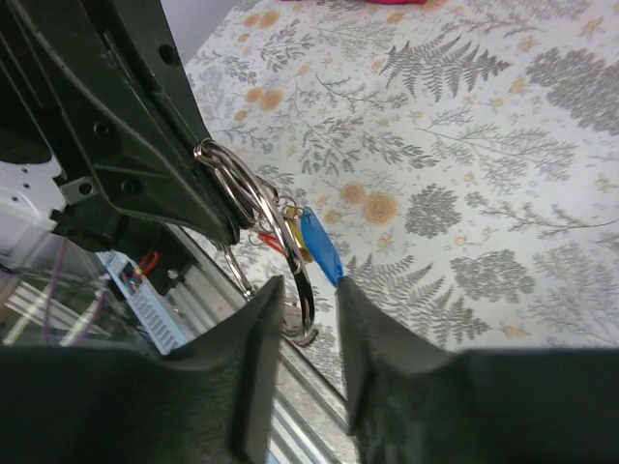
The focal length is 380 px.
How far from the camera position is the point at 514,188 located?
1.249 ft

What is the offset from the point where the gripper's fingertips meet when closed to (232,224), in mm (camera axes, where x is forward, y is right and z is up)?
(0, -31, 23)

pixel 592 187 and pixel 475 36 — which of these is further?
pixel 475 36

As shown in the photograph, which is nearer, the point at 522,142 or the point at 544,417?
the point at 544,417

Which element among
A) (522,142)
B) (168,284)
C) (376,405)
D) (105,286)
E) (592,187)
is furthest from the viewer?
(105,286)

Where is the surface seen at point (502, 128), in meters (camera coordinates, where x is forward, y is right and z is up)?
(0.407, 0.205, 0.117)

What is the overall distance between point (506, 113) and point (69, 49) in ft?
1.351

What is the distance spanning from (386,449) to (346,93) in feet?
1.669

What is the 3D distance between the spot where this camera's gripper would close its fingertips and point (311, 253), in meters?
0.019

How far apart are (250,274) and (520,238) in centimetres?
30.6

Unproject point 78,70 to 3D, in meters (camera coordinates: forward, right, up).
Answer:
(0.141, -0.088, 0.063)

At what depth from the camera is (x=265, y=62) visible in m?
0.609

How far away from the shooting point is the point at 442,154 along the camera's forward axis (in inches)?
16.78

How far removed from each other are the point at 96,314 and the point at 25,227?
11.10 inches

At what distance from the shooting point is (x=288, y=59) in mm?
588

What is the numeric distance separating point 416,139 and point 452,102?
0.060m

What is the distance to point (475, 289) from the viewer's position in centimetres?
36.4

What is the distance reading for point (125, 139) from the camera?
16.8cm

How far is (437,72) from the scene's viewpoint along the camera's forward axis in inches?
18.33

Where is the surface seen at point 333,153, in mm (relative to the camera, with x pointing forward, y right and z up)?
(491, 26, 108)

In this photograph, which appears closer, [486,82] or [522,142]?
[522,142]

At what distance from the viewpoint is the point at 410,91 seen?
0.473 metres

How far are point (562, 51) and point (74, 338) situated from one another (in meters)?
0.748

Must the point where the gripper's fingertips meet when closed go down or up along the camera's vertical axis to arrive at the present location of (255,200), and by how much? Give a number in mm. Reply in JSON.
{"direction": "up", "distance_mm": 33}

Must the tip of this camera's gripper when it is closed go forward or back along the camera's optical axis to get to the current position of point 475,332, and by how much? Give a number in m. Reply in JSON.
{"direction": "forward", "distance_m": 0.202}

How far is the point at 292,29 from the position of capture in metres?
0.610

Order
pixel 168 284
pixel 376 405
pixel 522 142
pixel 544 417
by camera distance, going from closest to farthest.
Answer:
pixel 544 417
pixel 376 405
pixel 522 142
pixel 168 284
